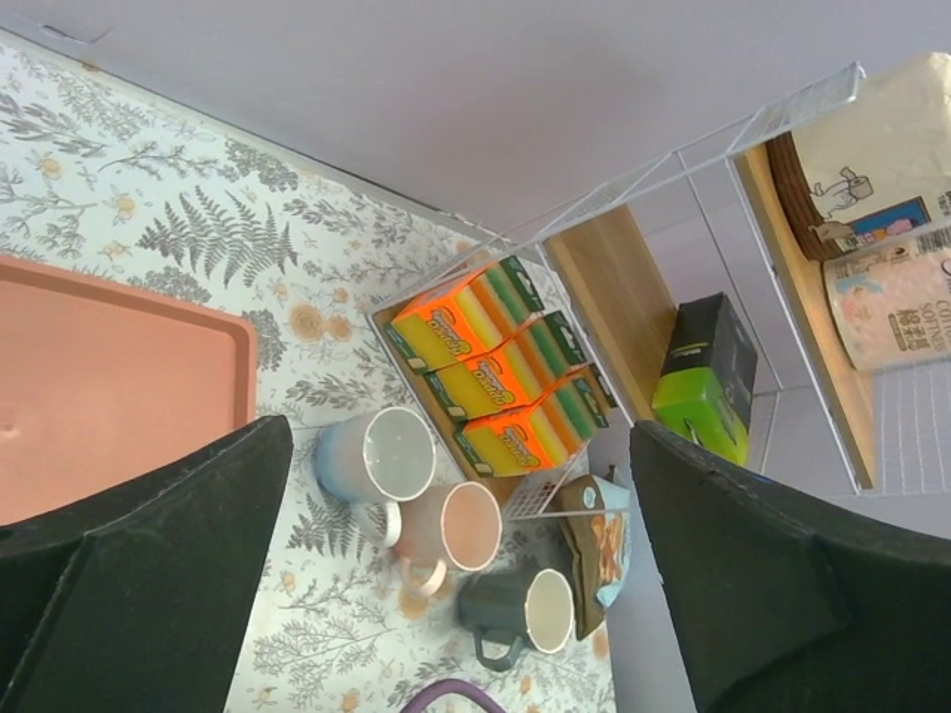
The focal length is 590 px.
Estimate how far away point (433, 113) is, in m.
0.633
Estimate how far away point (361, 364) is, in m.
0.646
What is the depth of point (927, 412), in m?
0.636
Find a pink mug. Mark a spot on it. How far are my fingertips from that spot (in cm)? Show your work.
Where the fingertips would meet: at (458, 432), depth: about 14.9 cm
Pink mug: at (467, 519), depth: about 62.4 cm
Forward = object depth - fingertip depth = 62.4 - 14.9 = 47.5 cm
Right of the fingertips: about 0.5 cm
Down from the fingertips: about 15.0 cm
Distance = sqrt(forward^2 + right^2 + down^2) = sqrt(47.5^2 + 0.5^2 + 15.0^2) = 49.8 cm
